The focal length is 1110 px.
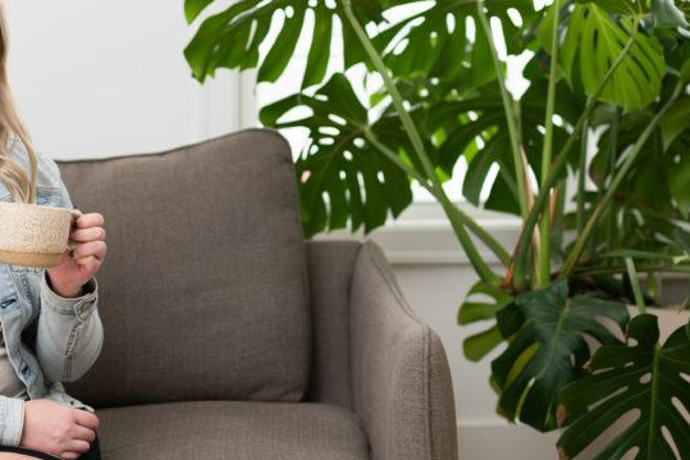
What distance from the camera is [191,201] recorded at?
2113 millimetres

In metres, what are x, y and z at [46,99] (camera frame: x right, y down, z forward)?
(-0.71, -0.31, 2.60)

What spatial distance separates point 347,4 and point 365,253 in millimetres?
494

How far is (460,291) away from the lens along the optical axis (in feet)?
9.14

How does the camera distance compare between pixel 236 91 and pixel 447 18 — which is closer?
pixel 447 18

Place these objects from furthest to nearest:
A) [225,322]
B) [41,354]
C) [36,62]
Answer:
[36,62], [225,322], [41,354]

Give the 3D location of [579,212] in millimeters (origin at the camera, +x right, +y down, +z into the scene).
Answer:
(466, -37, 2226)

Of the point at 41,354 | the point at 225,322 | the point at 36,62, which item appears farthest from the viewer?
the point at 36,62

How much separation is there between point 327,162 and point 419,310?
2.21 ft

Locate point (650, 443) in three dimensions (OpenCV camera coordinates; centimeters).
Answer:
(45, 31, 167)

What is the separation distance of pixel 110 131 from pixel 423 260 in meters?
0.82

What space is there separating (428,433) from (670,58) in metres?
0.80

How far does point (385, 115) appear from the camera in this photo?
226 centimetres

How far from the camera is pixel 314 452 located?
1775mm

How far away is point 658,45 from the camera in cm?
179

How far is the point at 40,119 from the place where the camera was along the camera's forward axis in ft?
8.55

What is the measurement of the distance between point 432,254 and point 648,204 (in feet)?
2.20

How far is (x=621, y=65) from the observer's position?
1.80 metres

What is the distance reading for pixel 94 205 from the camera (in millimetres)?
2102

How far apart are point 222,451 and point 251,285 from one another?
41 cm

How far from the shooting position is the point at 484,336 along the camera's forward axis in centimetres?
213

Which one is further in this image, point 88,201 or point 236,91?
point 236,91

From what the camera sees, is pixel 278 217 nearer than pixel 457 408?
Yes
